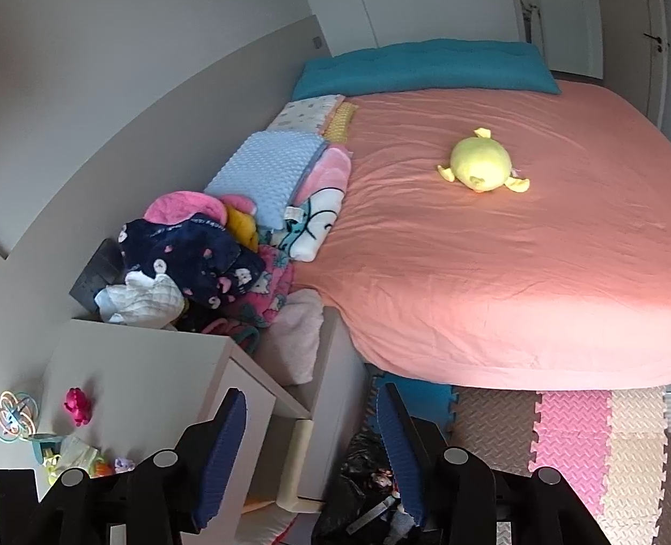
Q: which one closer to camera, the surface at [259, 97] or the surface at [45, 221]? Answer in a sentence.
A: In the depth comparison of the surface at [259, 97] and the surface at [45, 221], the closer one is the surface at [45, 221].
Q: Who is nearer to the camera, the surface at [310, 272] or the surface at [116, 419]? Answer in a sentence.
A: In this photo, of the surface at [310, 272] and the surface at [116, 419], the one closer to the camera is the surface at [116, 419].
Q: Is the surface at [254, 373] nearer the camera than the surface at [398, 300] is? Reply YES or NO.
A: YES
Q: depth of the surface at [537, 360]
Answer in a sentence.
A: The distance between the lens and the surface at [537, 360] is 70.1 centimeters.
